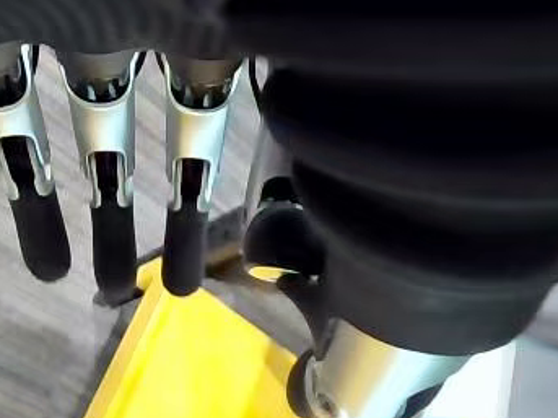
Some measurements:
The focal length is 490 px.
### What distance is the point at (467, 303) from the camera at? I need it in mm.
Around 93mm.

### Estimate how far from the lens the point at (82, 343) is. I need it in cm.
59.2cm.

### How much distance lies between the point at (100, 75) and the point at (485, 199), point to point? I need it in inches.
About 3.5in.

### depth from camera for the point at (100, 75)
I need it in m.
Around 0.117m.

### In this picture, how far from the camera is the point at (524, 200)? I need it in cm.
Roughly 6.5cm from the viewpoint.

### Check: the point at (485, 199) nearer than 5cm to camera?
no

